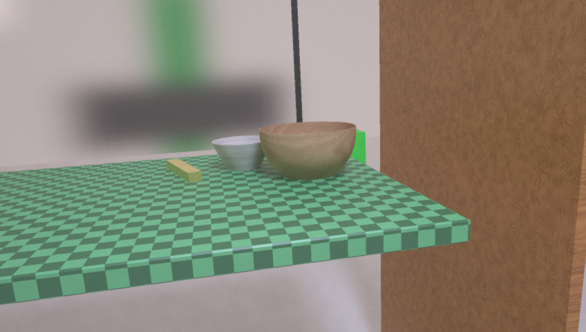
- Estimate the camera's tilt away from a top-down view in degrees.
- Around 78 deg.
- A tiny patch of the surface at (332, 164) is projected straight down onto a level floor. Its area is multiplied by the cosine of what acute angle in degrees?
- Around 58 deg.
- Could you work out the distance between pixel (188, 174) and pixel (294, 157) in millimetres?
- Around 207 millimeters.
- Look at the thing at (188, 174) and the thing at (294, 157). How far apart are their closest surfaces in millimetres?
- Around 120 millimeters.
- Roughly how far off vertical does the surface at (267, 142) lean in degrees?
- Around 6 deg.
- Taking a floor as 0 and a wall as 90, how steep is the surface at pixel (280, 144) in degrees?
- Around 85 deg.
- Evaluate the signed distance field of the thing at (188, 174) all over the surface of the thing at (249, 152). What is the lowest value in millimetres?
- Around 56 millimeters.
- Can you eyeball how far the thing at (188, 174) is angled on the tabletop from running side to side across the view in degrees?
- Around 60 deg.
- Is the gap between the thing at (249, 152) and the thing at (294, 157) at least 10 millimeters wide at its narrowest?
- No.
